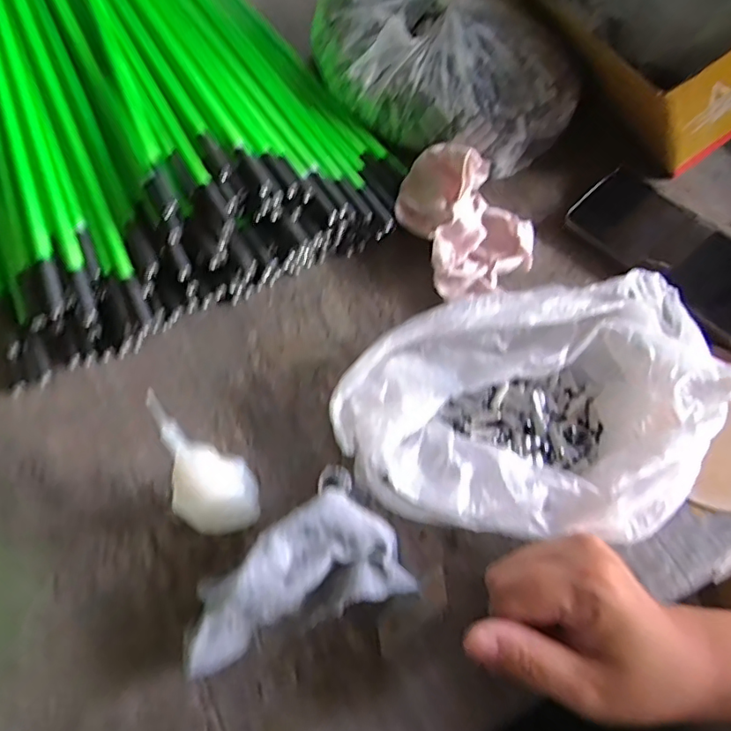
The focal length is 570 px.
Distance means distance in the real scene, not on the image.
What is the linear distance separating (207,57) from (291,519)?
34.9 centimetres

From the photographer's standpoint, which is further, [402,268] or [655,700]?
[402,268]

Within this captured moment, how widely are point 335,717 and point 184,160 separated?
32.5cm

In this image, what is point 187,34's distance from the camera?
0.435m

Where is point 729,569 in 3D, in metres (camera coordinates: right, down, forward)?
(0.199, 0.111, 0.312)

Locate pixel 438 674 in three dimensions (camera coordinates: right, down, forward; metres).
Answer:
(0.037, 0.154, 0.289)

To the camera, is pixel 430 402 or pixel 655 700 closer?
pixel 655 700

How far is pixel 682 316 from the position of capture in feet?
1.107

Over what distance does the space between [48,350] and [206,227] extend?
12.3 centimetres

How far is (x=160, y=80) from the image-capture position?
396mm

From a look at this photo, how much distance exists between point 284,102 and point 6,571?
13.77 inches

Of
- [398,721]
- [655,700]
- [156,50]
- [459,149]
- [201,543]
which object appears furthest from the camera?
[156,50]

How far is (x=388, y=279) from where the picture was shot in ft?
1.296

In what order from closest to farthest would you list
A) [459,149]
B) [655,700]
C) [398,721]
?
[655,700] → [398,721] → [459,149]

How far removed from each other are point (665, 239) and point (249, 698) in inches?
18.11

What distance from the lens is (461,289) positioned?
1.253 ft

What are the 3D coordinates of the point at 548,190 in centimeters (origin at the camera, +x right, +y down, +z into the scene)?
(13.8, -13.2, 43.0)

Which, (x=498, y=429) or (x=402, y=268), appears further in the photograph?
(x=402, y=268)

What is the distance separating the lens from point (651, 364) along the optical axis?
31.7cm

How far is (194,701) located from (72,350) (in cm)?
21.4

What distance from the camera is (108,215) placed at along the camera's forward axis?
0.361 meters

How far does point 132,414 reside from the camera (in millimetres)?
348

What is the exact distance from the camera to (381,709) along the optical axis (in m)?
0.281
